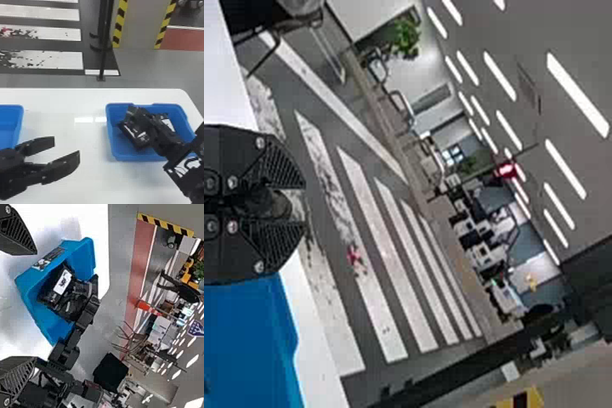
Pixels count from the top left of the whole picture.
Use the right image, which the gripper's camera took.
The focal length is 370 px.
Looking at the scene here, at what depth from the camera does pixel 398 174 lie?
672.2cm

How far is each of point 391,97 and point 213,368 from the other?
307.13 inches

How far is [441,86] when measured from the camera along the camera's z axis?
7727 millimetres

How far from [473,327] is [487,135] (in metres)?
4.044

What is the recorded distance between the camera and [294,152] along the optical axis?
278.9 cm

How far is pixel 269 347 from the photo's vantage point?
0.294 m

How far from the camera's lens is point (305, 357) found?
42.6cm

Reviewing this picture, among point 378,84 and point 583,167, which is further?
point 378,84

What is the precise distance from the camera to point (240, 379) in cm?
28.6

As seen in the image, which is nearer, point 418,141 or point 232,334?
point 232,334

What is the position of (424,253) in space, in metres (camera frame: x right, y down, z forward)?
(0.228, 0.695, 5.139)

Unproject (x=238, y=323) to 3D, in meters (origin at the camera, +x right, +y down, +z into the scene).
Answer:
(-0.137, 0.097, 0.302)

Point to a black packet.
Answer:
[260,201]

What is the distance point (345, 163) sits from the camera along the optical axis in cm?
391.2

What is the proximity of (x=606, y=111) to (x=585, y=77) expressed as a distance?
0.431m

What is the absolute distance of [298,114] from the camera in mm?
3296

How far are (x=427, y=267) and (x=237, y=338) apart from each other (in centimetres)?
472.2
